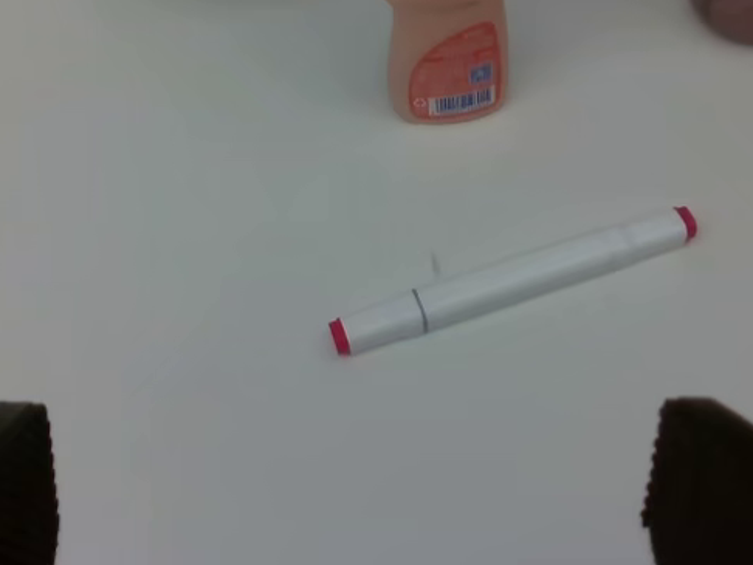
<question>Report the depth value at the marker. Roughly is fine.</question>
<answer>38 cm</answer>
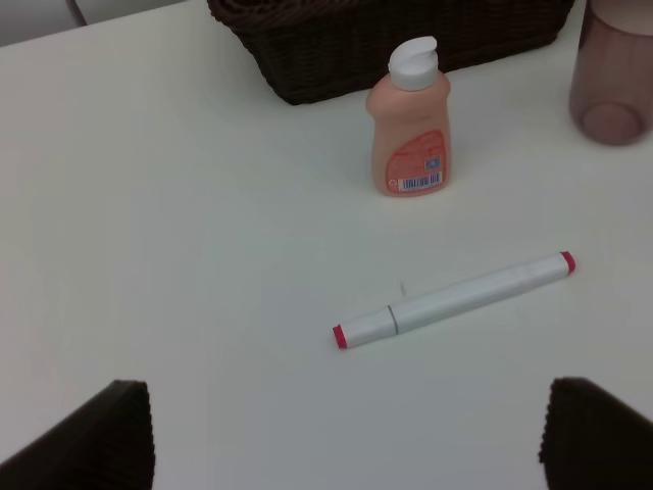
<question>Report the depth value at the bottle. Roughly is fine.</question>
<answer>40 cm</answer>
